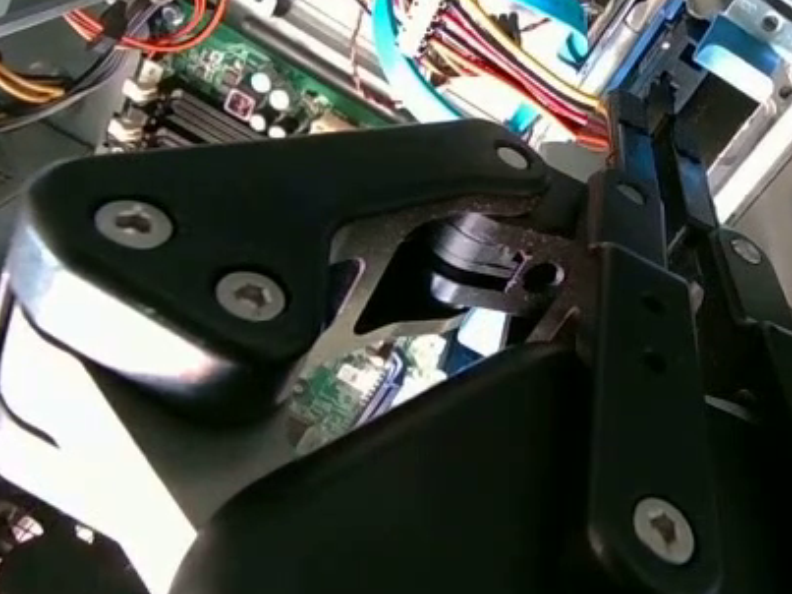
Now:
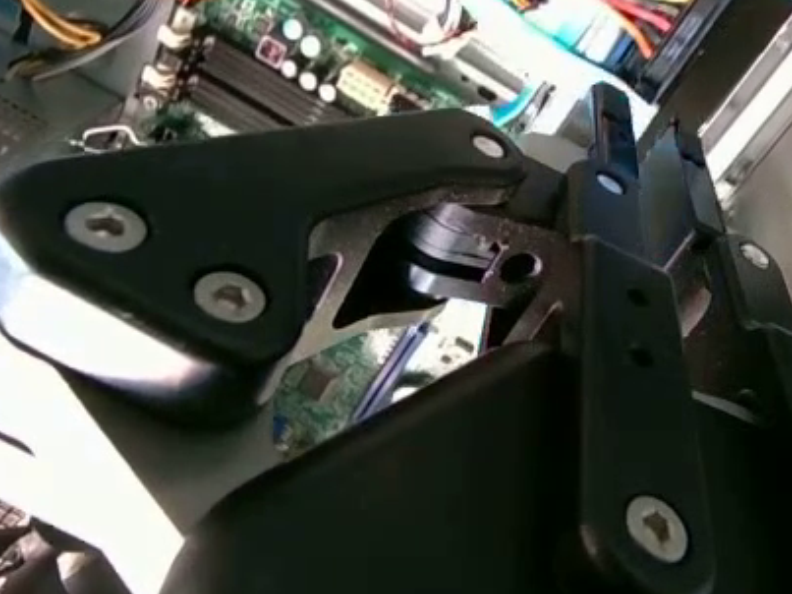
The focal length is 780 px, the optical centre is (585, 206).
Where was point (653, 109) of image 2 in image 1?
hidden
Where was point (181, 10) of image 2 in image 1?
[148, 62]
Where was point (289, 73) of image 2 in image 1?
[259, 127]
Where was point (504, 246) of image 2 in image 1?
moved
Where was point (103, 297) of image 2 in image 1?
on the gripper
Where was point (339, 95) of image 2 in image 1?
hidden
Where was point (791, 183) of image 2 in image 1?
[771, 244]
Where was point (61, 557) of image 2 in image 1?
out of view
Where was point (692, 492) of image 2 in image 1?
on the gripper
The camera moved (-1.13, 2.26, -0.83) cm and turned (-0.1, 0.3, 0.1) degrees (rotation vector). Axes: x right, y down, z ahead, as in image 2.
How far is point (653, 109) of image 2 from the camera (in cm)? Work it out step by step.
Match in image 1: hidden, so can't triangulate
Depth: about 18.5 cm
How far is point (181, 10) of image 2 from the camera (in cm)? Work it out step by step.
Match in image 1: (148, 62)
Lens distortion: small
With the camera's turn undone = (148, 62) rotated by (0.1, -0.3, -0.1) degrees = (142, 61)
Parallax in y = 61 - 10 = 51 px
Pixels from centre = 61 - 206 = -145 px
Depth = (focal length * move down - pixels from centre * move ahead) / parallax = (780 * 2.26 - (-145) * (-0.83)) / 51 = (1762.8 - 120.35) / 51 = 1642.45 / 51 = 32.2 cm
